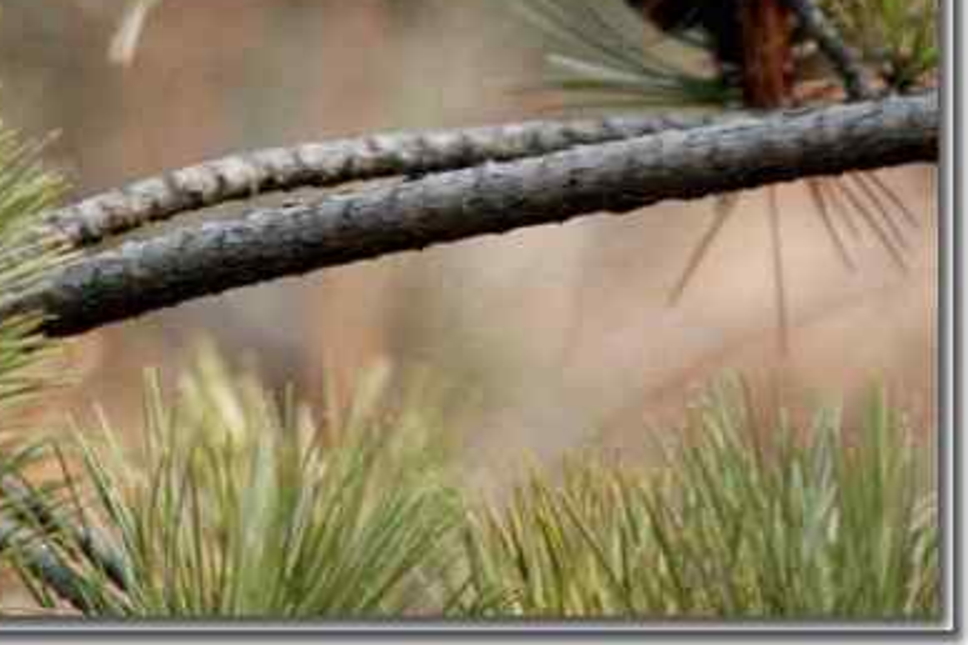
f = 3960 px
**what depth is the brown pine needle at (779,271) at
No need to be exact. Reply in plain English.**
Close to 1166mm.

**how much farther is pixel (669,63) compared to the horizontal tree branch at (481,208)
No need to be exact. Reply in plain English.**
Depth difference is 231mm.

**distance from camera to pixel (754,156)? No need to be exact. Reply in plain English.**
989mm.

**What is the direct line distance between the brown pine needle at (779,271) and pixel (754,156)? No need to be exact. Reply in plain English.**
185mm

